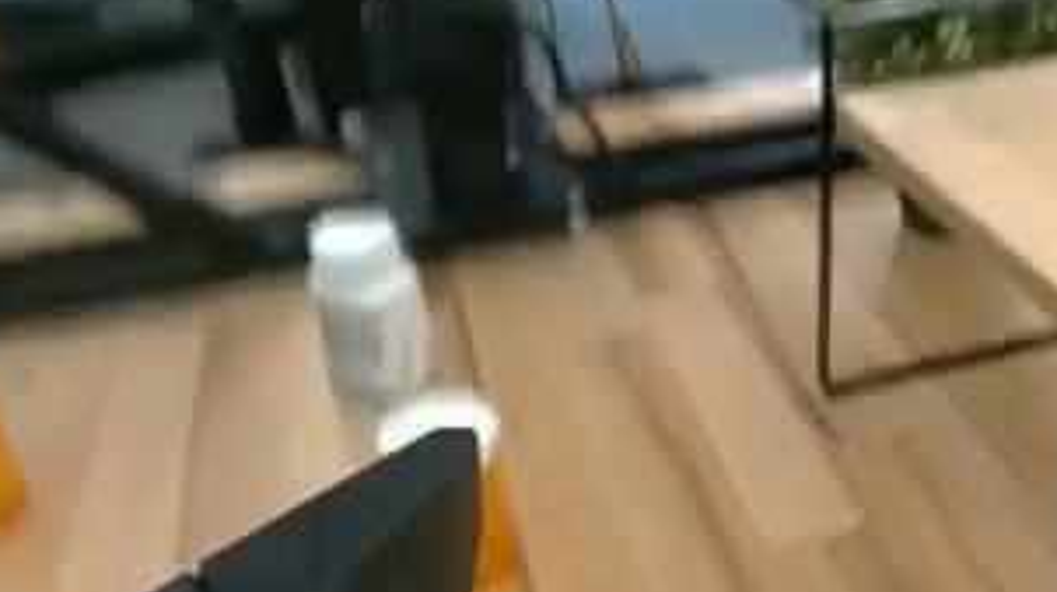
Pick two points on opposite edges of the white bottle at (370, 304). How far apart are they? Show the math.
Actual size ≈ 4.6 cm
Edge pixels: (319, 317), (422, 293)
Apparent size = sqrt((422 - 319)^2 + (317 - 293)^2) = 106 px
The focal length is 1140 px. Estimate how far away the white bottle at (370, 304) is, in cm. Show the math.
Depth = focal length * actual size / apparent size = 1140 * 4.6 / 106 = 49.5 cm
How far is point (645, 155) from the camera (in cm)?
74.8
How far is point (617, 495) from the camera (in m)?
0.483
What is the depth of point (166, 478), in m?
0.508
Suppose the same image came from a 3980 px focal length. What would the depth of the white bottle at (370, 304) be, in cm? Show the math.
Depth = focal length * actual size / apparent size = 3980 * 4.6 / 106 = 172.7 cm
